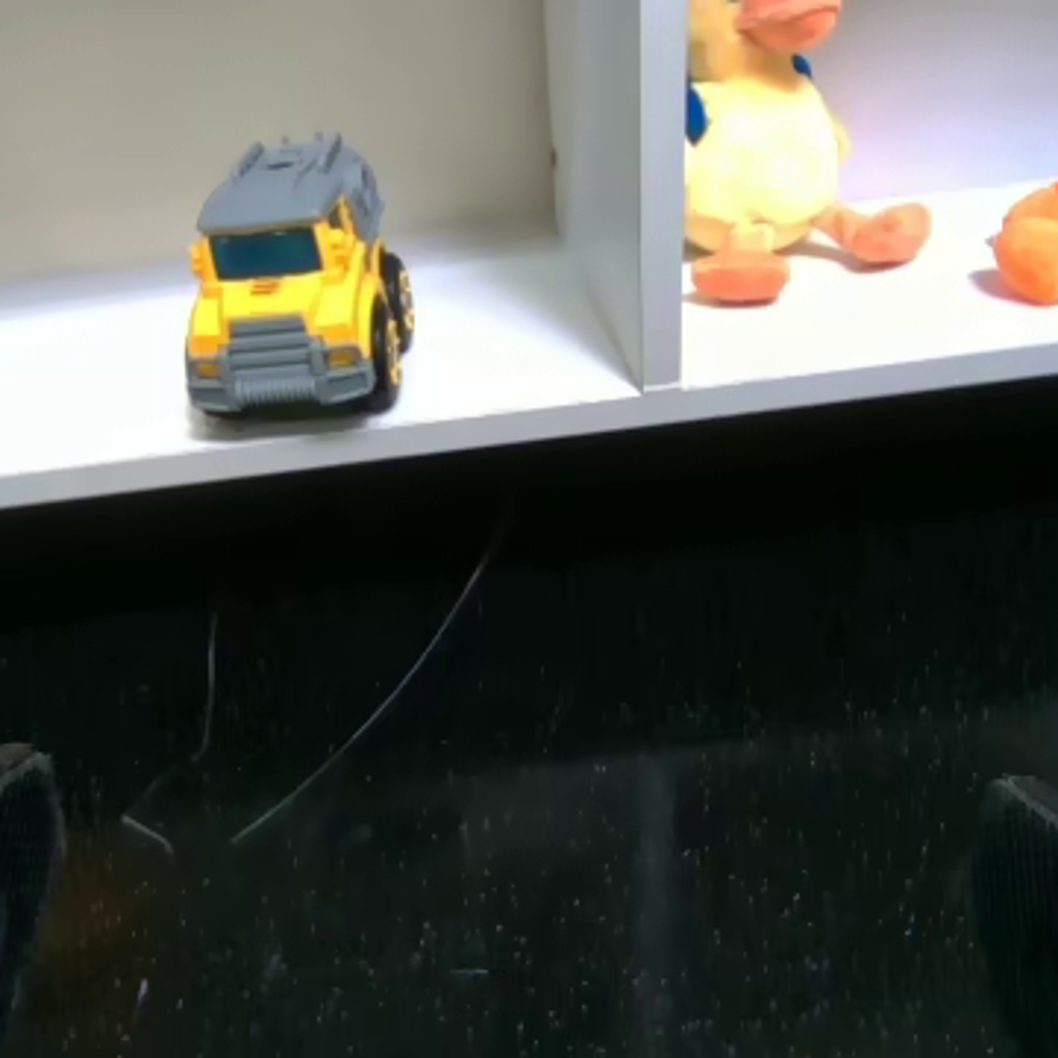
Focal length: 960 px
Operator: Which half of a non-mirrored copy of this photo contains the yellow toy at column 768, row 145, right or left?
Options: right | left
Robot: right
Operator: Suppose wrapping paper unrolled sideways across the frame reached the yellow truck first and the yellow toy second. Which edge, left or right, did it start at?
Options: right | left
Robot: left
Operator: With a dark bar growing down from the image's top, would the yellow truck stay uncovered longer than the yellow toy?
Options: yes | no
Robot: yes
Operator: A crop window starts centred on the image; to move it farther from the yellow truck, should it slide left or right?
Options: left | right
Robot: right
